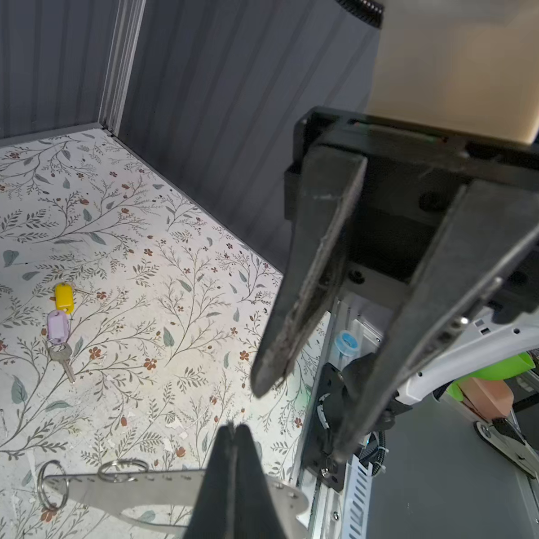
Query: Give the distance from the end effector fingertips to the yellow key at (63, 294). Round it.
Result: 41 cm
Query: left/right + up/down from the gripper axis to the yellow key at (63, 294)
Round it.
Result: Left: 24 cm and down: 14 cm
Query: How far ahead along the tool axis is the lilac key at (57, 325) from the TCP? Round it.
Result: 27 cm
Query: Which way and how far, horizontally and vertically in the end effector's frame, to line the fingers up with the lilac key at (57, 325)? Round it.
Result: Left: 23 cm and down: 16 cm
